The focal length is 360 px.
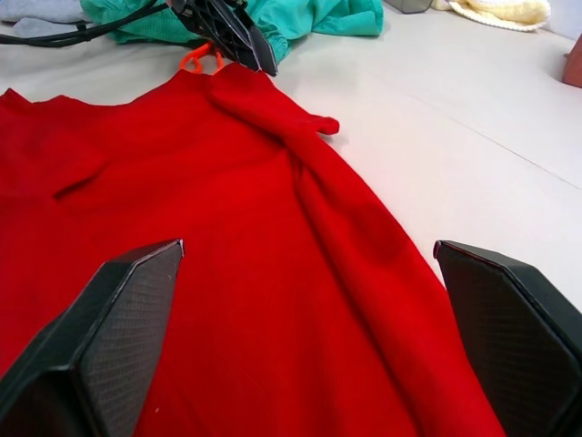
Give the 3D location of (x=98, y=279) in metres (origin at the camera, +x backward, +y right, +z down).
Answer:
(-0.070, -0.038, 0.013)

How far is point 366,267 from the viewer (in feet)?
0.658

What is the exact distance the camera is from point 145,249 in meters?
0.088

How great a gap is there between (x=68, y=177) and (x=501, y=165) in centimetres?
33.0

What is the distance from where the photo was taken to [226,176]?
0.830 feet

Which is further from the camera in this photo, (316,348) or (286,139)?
(286,139)

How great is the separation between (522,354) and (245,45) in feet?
1.043

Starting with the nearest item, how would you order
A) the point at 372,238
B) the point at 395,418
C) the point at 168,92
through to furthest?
the point at 395,418 → the point at 372,238 → the point at 168,92

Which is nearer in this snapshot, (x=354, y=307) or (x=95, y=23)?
(x=354, y=307)

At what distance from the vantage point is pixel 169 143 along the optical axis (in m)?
0.275

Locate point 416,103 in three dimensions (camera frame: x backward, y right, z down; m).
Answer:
(-0.366, 0.127, -0.116)

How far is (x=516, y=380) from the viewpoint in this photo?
0.066 meters

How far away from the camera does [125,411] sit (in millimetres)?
64

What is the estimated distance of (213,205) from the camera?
0.233 metres

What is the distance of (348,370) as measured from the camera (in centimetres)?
16.3

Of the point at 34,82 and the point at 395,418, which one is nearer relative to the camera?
the point at 395,418

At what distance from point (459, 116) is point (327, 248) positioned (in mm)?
232

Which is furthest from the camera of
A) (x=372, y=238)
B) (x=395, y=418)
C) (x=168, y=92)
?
(x=168, y=92)

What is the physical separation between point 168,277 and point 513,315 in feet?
0.255

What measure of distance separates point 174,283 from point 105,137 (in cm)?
22.4

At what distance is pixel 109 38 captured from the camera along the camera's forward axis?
0.408 m

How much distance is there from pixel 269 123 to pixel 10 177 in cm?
18.3

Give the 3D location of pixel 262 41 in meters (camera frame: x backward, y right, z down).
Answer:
(-0.318, -0.027, -0.156)
